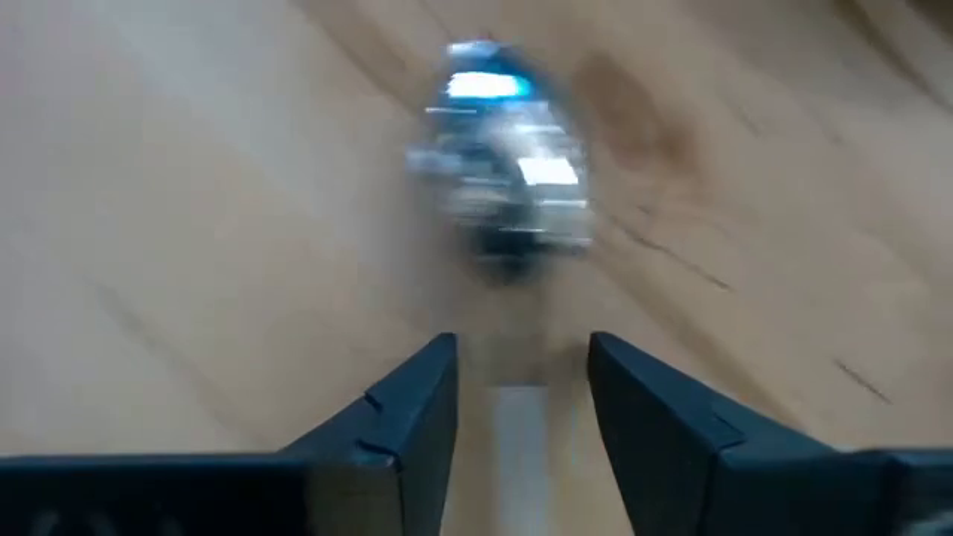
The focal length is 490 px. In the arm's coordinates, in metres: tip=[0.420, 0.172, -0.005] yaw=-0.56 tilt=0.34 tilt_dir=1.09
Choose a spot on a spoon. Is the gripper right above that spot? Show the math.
Spoon: at (499, 164)
Going straight down, the gripper lands at: (530, 352)
Gap right in the picture ≈ -0.007 m
Gap up in the picture ≈ 0.041 m
Picture right, in the arm's axes = (cos(yaw), sin(yaw)) = (cos(-0.56), sin(-0.56)) = (0.847, -0.531)
Picture up, in the arm's axes = (-sin(yaw), cos(yaw)) = (0.531, 0.847)
Move = gap right × picture right + gap up × picture up = -0.007 × (0.847, -0.531) + 0.041 × (0.531, 0.847) = (0.016, 0.038) m
Target = tip + move = (0.420, 0.172) + (0.016, 0.038) = (0.436, 0.210) m
Distance to move = √(0.016² + 0.038²) = 0.041 m
Lined up (within 0.02 m)? 0.041 ≥ 0.02, so no
